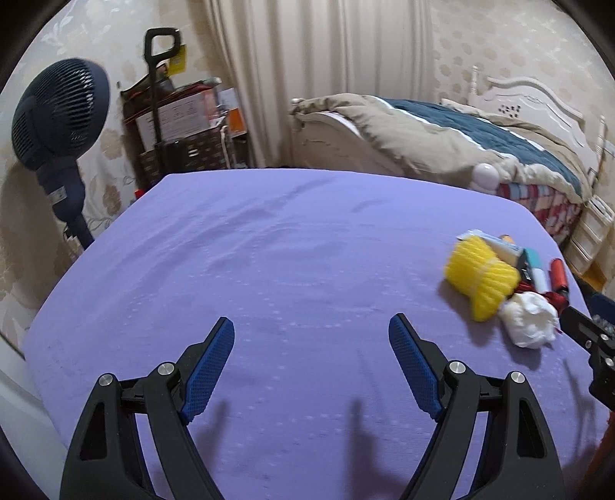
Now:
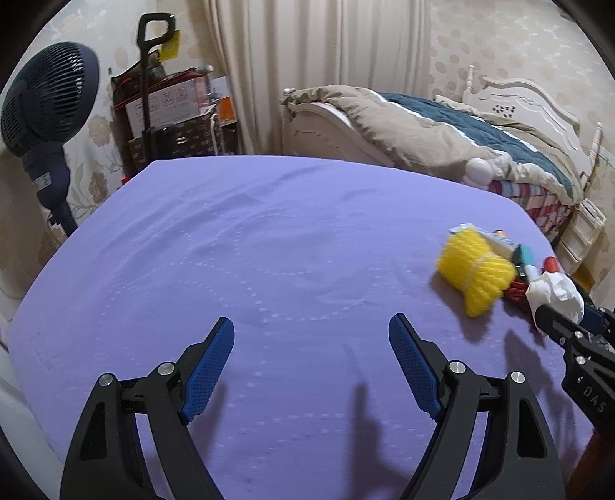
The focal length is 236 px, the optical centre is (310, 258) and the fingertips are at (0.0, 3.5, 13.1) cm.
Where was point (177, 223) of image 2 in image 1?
[194, 237]
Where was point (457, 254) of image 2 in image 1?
[463, 261]
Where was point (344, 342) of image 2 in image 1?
[357, 347]
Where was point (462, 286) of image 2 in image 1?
[468, 292]
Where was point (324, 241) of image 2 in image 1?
[336, 252]
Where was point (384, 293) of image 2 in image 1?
[394, 301]
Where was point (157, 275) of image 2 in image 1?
[177, 287]
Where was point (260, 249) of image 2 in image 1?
[276, 261]
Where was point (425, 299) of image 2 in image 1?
[433, 305]
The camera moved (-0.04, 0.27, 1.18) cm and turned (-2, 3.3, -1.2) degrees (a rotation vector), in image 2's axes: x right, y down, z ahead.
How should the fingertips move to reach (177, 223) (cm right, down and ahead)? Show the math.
Match in image 1: (194, 237)
Lens distortion: too large to triangulate
Depth by eye ≈ 24.9 cm
Right of the camera ≈ -15.9 cm
Down from the camera ≈ -4.2 cm
Offset = (right, down, depth) - fingertips = (-15.9, -4.2, 24.9) - (0.0, 3.5, 13.1) = (-15.9, -7.7, 11.8) cm
If I closed now, would that point be between the fingertips? no
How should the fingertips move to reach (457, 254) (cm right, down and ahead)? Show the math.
Match in image 1: (463, 261)
Lens distortion: too large to triangulate
Depth by eye ≈ 16.5 cm
Right of the camera ≈ 12.0 cm
Down from the camera ≈ -0.4 cm
Offset = (right, down, depth) - fingertips = (12.0, -0.4, 16.5) - (0.0, 3.5, 13.1) = (12.0, -3.9, 3.4) cm
If I closed now, would that point be between the fingertips? no
